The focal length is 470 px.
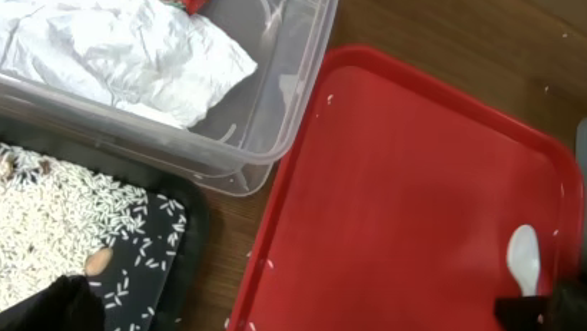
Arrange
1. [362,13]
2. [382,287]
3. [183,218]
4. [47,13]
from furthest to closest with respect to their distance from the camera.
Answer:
1. [362,13]
2. [382,287]
3. [183,218]
4. [47,13]

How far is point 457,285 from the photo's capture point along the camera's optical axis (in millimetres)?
388

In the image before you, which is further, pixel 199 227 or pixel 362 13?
pixel 362 13

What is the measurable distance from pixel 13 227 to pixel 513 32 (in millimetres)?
470

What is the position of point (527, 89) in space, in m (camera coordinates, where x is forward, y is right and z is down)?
(0.457, 0.241, -0.078)

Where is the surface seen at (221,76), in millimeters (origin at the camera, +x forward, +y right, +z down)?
(343, -53, -65)

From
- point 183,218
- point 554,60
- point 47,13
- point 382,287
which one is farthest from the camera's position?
point 554,60

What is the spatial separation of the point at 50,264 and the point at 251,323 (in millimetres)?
133

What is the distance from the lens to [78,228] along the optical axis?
30.8 cm

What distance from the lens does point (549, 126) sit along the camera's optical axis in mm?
457

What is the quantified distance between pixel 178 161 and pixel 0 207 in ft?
0.35

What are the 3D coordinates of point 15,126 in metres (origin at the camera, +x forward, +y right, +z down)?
(0.302, -0.175, -0.025)

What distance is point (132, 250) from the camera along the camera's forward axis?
0.32m

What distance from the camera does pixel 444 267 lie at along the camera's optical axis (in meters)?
0.39

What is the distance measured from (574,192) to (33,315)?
47.3cm

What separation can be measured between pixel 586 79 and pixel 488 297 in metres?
0.28

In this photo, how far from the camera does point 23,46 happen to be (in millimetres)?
276

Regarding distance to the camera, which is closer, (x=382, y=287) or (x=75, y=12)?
(x=75, y=12)

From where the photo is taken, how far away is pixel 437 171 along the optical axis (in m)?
0.40

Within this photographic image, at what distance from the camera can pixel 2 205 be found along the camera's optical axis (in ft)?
0.97

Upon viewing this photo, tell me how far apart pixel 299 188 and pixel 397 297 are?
116 mm

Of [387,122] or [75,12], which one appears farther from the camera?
[387,122]

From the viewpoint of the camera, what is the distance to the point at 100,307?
0.10m
